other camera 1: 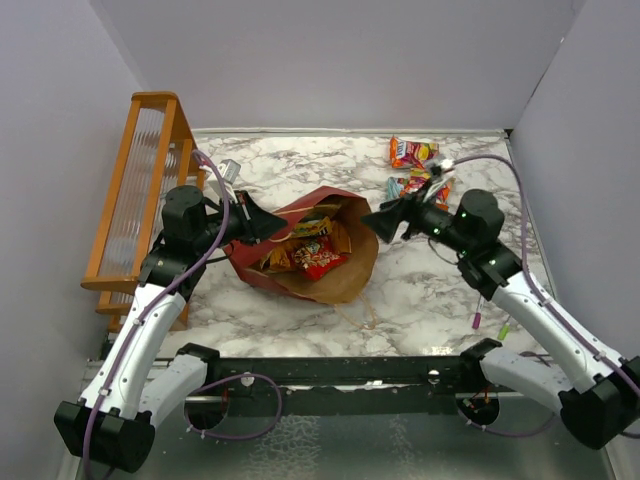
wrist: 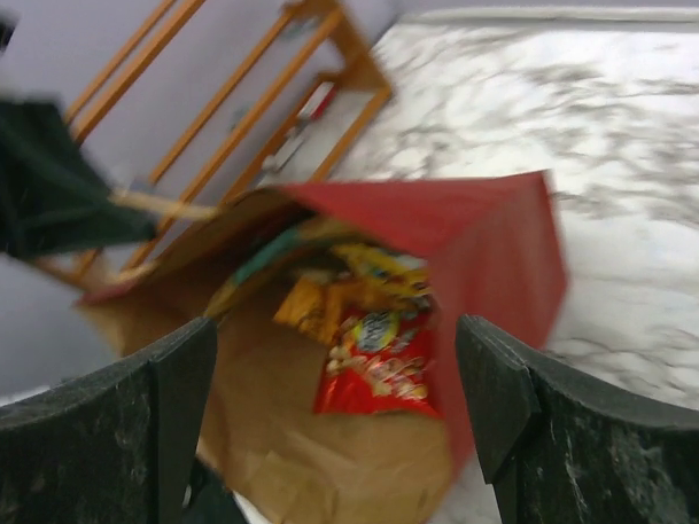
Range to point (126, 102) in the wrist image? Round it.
66 centimeters

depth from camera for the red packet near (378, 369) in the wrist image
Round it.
36 centimeters

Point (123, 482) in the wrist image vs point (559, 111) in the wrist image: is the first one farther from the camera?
no

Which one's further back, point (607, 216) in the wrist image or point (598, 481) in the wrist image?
point (607, 216) in the wrist image

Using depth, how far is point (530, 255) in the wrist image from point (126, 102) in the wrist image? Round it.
61 centimeters

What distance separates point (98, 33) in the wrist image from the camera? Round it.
61 centimeters

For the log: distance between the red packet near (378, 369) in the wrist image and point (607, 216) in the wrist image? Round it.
27 centimeters

